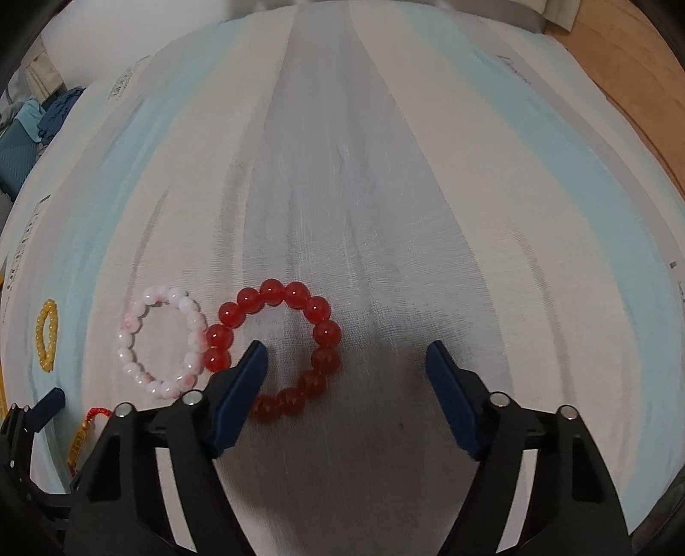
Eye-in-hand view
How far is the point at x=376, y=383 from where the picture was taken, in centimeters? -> 12.1 cm
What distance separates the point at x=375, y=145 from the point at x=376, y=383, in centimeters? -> 17.5 cm
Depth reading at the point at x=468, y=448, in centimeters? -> 6.3 cm
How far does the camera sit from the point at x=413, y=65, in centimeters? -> 28.7 cm
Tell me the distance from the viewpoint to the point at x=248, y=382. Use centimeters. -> 8.9 cm
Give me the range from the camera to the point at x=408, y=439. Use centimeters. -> 10.9 cm
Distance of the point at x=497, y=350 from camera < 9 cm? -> no
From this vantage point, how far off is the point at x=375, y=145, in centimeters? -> 19.3 cm
